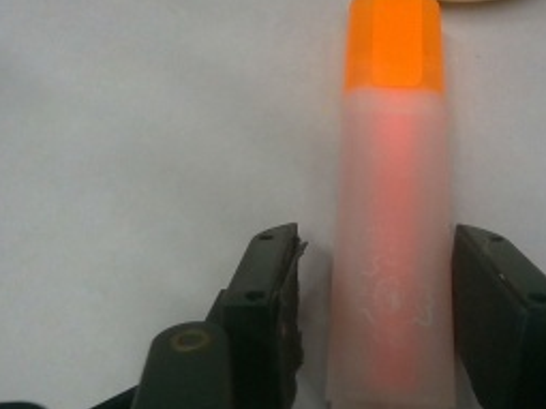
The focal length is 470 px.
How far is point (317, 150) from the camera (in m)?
0.126
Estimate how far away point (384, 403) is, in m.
0.088
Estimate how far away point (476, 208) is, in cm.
11.9
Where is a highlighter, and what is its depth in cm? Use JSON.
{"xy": [390, 362], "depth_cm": 9.0}
